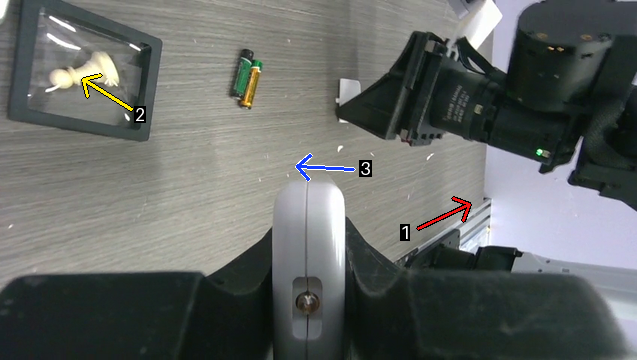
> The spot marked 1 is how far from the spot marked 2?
roughly 71.1 cm
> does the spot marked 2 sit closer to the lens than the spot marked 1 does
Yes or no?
yes
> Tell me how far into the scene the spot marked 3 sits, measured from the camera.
roughly 34.0 cm
